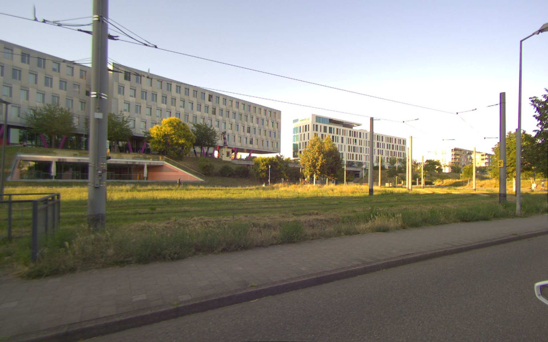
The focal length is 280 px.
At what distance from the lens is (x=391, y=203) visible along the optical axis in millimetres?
13493

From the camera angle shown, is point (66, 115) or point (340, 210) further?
point (66, 115)

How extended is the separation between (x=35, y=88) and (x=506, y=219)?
81504 millimetres

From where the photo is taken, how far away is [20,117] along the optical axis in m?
58.9

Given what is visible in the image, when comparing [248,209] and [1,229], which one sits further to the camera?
[248,209]

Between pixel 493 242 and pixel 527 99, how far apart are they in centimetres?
2240

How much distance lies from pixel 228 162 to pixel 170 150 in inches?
575

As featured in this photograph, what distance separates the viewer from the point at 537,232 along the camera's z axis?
838cm

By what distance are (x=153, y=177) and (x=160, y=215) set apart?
185 feet

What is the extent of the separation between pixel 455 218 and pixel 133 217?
1051 cm

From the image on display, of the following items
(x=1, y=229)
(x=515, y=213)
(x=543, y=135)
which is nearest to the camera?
(x=1, y=229)

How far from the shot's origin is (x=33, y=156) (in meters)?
47.6

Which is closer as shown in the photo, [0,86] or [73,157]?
[73,157]

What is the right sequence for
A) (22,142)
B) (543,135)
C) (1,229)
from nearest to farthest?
(1,229) < (543,135) < (22,142)

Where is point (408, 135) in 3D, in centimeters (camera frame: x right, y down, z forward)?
(1515, -413, 3217)

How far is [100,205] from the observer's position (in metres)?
5.95

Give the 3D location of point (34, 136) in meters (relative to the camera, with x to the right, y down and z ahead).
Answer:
(-54.63, -7.88, 63.64)

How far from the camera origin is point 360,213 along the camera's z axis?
33.1 feet

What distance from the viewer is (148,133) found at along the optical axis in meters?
66.5

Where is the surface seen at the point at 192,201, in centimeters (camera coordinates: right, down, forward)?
(-415, 137, 1403)

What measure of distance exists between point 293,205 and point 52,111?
2448 inches

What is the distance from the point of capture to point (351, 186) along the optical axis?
96.9 ft

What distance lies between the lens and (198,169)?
59.0 meters
